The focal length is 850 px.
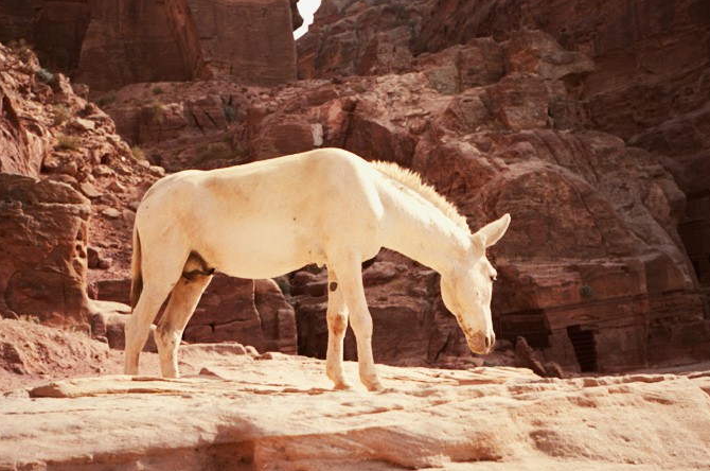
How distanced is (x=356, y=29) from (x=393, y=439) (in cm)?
5799

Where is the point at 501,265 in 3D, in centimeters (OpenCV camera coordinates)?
(444, 91, 2556)

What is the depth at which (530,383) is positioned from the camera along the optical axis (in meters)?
8.57

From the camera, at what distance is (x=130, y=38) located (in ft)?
142

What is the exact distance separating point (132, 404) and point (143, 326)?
2900 millimetres

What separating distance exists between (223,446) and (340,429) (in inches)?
34.2

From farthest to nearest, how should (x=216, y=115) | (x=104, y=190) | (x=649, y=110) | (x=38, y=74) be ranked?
(x=649, y=110)
(x=216, y=115)
(x=38, y=74)
(x=104, y=190)

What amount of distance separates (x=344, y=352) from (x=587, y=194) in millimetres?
10141

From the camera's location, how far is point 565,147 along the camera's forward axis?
30070 mm

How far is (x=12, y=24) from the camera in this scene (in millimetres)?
42649

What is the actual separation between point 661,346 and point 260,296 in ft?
42.0

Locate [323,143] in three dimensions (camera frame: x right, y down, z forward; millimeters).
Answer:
(-1163, -3422, 31641)

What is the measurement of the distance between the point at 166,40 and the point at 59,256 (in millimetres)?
30678

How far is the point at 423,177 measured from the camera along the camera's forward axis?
2885cm

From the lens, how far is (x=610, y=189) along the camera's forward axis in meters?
29.7

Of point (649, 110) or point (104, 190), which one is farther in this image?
point (649, 110)

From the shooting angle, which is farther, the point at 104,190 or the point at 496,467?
the point at 104,190

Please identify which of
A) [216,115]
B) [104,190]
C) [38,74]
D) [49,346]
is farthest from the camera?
[216,115]

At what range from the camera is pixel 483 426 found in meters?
6.55

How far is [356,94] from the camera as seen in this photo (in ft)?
113

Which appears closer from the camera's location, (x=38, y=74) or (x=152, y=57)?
(x=38, y=74)

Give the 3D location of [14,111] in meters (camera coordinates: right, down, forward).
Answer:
(-8.66, -3.14, 21.68)

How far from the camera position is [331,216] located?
9.03 m
